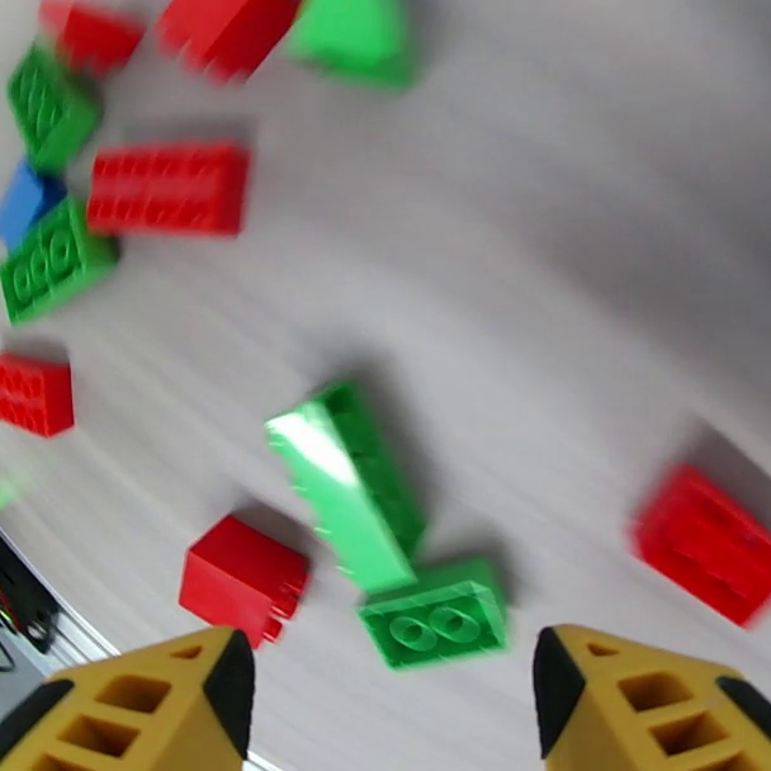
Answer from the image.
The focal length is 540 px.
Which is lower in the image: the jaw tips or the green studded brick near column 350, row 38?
the jaw tips
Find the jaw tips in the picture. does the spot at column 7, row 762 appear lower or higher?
lower
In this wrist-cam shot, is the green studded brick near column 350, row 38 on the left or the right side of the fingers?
left
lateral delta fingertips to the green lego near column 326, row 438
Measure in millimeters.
left: 24 millimeters
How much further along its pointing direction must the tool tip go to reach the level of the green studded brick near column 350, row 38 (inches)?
3.8 inches
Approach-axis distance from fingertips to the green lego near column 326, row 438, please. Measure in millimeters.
73 millimeters
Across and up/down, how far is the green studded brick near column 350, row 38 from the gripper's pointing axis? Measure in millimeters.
left: 16 millimeters / up: 115 millimeters
